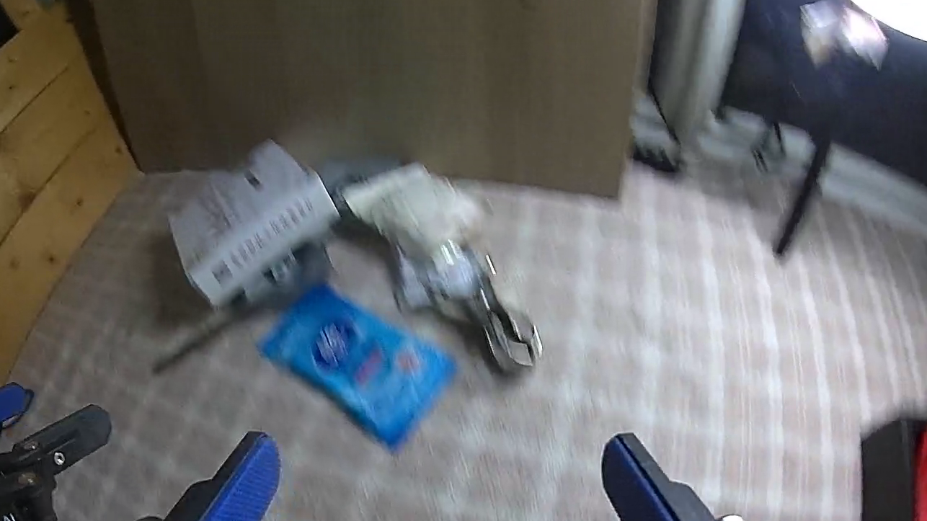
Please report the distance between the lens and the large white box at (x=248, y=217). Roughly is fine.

29 centimeters.

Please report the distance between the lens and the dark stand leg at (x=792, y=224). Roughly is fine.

27 centimeters.

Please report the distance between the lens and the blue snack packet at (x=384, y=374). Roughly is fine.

26 centimeters.

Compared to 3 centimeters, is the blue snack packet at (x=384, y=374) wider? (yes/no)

Yes.

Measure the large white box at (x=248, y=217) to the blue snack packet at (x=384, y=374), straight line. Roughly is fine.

15 centimeters.

